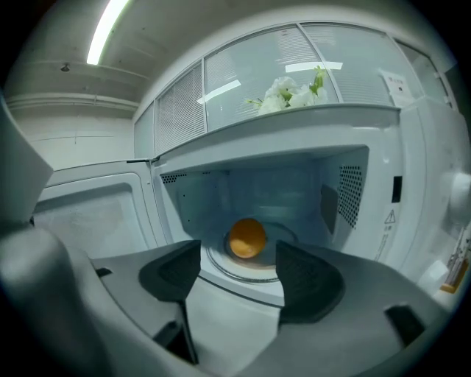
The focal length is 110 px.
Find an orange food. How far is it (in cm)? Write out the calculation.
Pixel: (247, 238)
Endpoints: (229, 238), (265, 238)
Apparent size = 265 - 229 = 36 px
Real size ~ 6.0 cm
Depth = focal length * real size / apparent size = 110 * 6.0 / 36 = 18.3 cm
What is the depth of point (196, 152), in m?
0.126
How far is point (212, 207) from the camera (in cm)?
33.5
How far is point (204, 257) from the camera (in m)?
0.204
